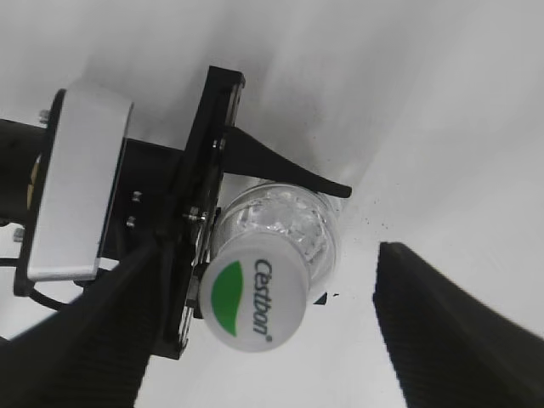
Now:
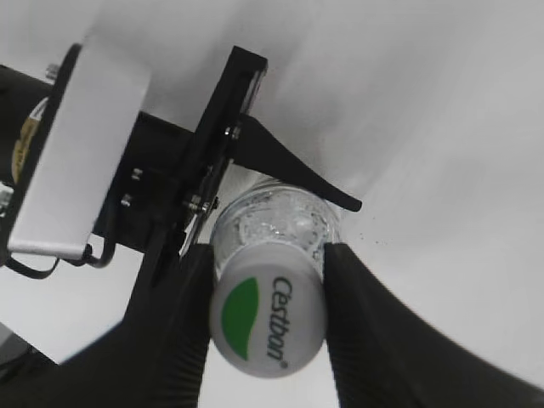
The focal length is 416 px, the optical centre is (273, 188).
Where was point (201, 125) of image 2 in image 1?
[189, 143]
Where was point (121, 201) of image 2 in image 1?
[127, 223]
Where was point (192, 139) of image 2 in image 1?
[183, 157]
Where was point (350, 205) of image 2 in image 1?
[340, 192]
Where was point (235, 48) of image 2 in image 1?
[210, 67]
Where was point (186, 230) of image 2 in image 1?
[195, 243]
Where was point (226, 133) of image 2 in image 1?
[214, 146]
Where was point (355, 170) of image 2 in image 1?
[347, 161]
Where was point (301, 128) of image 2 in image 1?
[289, 130]
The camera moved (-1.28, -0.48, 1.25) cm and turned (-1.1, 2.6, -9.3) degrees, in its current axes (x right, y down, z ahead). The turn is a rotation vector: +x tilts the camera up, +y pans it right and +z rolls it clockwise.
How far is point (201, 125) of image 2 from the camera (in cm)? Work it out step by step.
Same point in image 1: (189, 143)
Lens distortion: small
Corrected for the turn = (189, 143) rotated by (1.1, -2.6, 9.3) degrees = (178, 120)
Disparity in x = 178 − 201 = -23 px
Pixels from centre = 178 − 273 = -95 px
Depth = (focal length × move right − pixels from centre × move ahead) ÷ disparity = (416 × (-1.28) − (-95) × 1.25) ÷ (-23) = (-532.48 − (-118.75)) ÷ (-23) = -413.73 ÷ (-23) = 18.0 cm
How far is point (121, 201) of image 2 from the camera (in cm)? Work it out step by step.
Same point in image 1: (127, 223)
Lens distortion: small
Corrected for the turn = (127, 223) rotated by (1.1, -2.6, 9.3) degrees = (102, 190)
Disparity in x = 102 − 121 = -19 px
Pixels from centre = 102 − 273 = -171 px
Depth = (focal length × move right − pixels from centre × move ahead) ÷ disparity = (416 × (-1.28) − (-171) × 1.25) ÷ (-19) = (-532.48 − (-213.75)) ÷ (-19) = -318.73 ÷ (-19) = 16.8 cm
